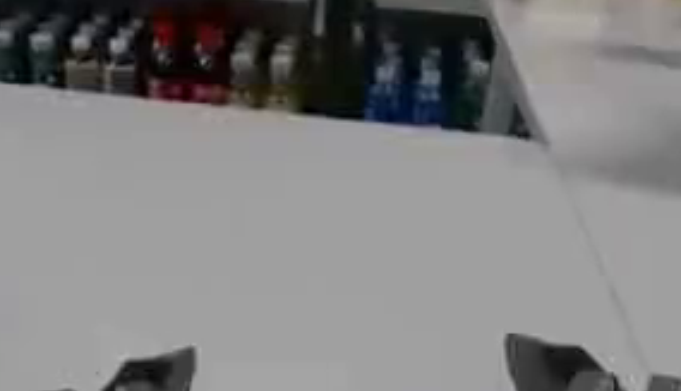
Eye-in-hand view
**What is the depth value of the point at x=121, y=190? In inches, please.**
Around 19.0 in.

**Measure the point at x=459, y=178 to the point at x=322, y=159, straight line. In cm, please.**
Roughly 9.5 cm.

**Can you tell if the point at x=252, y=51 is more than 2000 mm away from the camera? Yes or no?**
No

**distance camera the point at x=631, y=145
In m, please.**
Maybe 0.630 m.

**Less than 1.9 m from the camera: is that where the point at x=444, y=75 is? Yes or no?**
Yes

